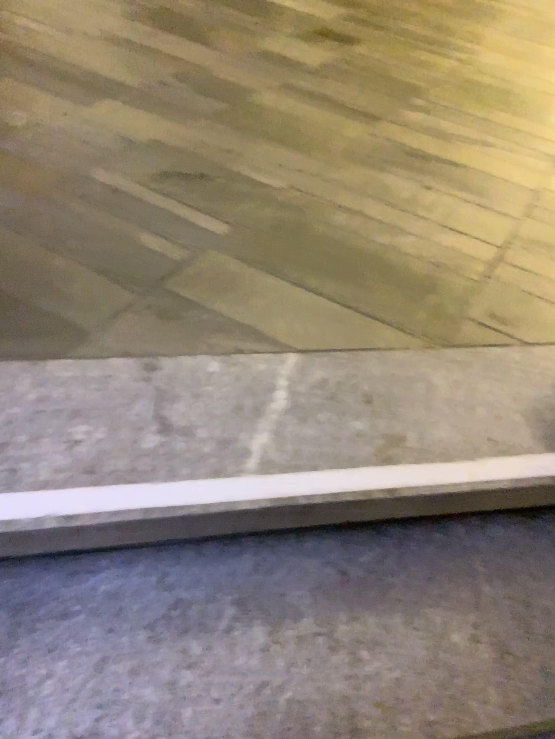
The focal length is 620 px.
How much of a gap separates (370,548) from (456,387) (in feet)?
1.23

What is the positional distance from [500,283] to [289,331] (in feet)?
2.05

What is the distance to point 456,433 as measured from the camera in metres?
1.16

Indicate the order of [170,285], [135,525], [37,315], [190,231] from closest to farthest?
[135,525] → [37,315] → [170,285] → [190,231]

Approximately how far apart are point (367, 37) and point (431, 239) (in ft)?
6.64

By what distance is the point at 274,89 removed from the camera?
240 centimetres

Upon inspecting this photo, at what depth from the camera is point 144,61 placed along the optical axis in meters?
2.43

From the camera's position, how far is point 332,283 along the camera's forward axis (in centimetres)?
147

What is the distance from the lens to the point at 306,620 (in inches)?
40.0

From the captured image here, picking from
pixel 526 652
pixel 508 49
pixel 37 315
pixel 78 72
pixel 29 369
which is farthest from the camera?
pixel 508 49

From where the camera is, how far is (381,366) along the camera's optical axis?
128 cm

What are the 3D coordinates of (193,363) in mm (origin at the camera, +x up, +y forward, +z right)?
(-4, 1202, -161)

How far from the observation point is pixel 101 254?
143 cm

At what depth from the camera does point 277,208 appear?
171 cm

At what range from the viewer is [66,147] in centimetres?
179

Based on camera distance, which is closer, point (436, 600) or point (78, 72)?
point (436, 600)

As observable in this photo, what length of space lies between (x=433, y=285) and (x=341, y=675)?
0.92 m

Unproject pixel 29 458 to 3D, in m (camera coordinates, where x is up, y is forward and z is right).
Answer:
(-0.16, 1.00, -0.40)

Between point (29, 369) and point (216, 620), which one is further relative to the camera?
point (29, 369)

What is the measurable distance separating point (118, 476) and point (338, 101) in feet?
6.31

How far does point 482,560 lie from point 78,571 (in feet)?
2.37

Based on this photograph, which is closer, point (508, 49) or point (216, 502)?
point (216, 502)

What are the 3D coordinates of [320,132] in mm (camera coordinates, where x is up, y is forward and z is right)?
(794, 2143, 154)
